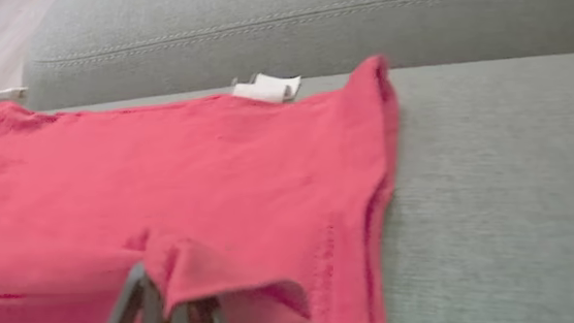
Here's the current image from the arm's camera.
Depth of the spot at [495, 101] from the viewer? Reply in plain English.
The camera is separated from the spot at [495, 101] by 9.9 in.
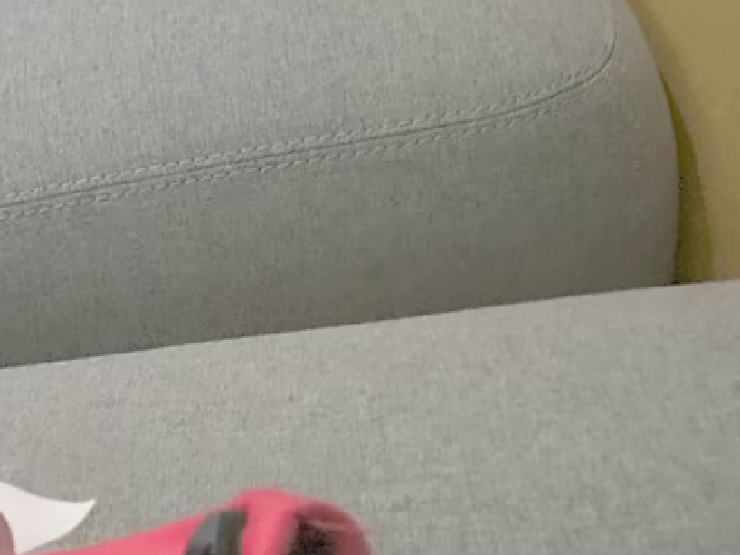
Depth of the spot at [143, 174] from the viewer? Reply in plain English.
The camera is separated from the spot at [143, 174] by 15.4 in.
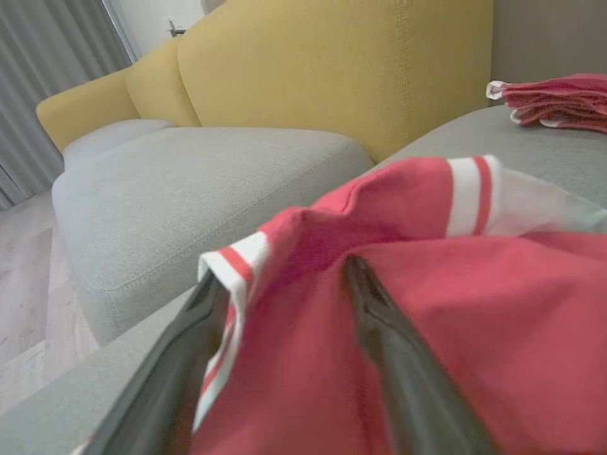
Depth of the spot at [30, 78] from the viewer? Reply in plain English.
The camera is separated from the spot at [30, 78] by 95.9 in.
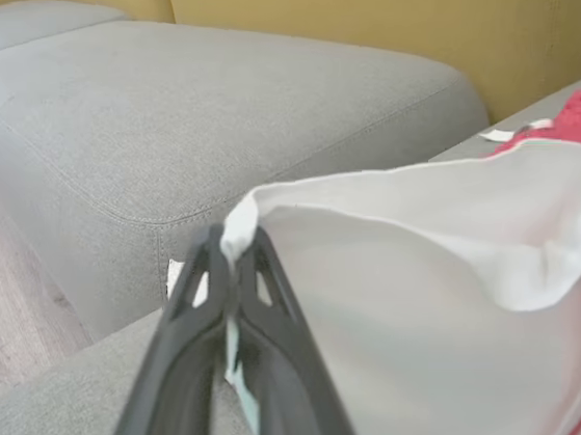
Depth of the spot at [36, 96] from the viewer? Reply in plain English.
The camera is separated from the spot at [36, 96] by 30.9 in.
